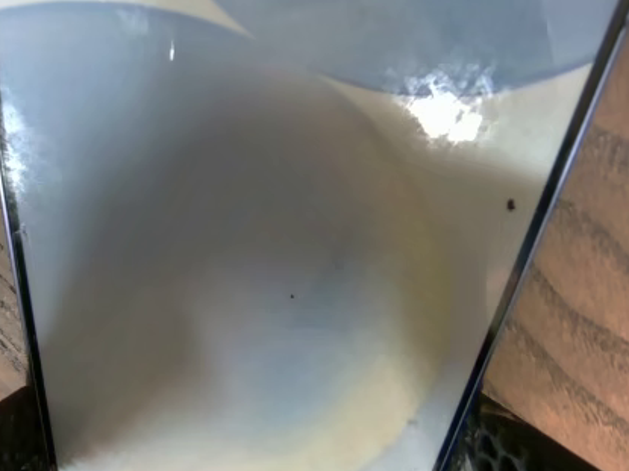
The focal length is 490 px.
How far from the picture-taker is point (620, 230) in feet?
0.287

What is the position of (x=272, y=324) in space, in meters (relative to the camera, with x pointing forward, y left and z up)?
(0.078, 0.007, -0.014)

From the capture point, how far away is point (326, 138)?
0.067 meters

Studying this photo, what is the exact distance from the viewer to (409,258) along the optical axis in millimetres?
77

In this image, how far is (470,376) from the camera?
88 millimetres

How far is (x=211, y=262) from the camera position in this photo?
0.239 feet

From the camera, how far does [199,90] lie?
62 millimetres

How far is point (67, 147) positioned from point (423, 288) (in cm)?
5.6

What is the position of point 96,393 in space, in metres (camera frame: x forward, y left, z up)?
(0.081, 0.038, -0.027)

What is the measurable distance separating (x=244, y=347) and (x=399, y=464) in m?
0.040

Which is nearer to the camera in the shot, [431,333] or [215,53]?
[215,53]

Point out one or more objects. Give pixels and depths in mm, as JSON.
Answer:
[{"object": "phone", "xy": [287, 240], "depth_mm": 73}]

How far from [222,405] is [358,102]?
0.181ft

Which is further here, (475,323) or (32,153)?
(475,323)

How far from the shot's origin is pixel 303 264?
0.245 feet

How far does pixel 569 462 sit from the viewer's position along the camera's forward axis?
68 mm

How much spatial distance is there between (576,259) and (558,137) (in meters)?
0.026
